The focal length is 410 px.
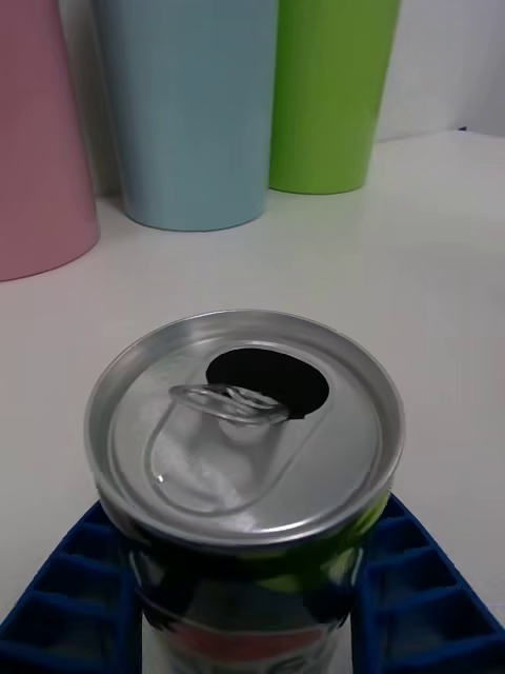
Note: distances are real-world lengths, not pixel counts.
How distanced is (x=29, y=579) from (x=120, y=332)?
0.475 feet

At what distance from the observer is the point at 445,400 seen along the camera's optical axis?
0.694 ft

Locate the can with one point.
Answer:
(243, 442)

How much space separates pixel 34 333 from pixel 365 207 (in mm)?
345

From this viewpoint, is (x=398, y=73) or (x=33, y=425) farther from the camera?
(x=398, y=73)

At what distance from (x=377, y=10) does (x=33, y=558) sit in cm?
49.1

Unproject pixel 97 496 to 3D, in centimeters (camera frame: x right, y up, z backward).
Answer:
(-6.2, -6.3, -16.6)

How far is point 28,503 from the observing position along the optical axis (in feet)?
0.535

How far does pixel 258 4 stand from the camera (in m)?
0.303

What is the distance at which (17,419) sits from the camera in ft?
0.651

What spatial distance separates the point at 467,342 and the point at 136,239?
27.9 cm

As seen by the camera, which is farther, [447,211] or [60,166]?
[447,211]

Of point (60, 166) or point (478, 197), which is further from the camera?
point (478, 197)

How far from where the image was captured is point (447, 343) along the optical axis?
250mm

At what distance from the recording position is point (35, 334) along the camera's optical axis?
255 mm

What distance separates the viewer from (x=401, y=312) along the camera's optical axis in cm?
27.8

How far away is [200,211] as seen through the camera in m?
0.374

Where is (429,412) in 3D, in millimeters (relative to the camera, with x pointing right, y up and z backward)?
(89, -36, -205)
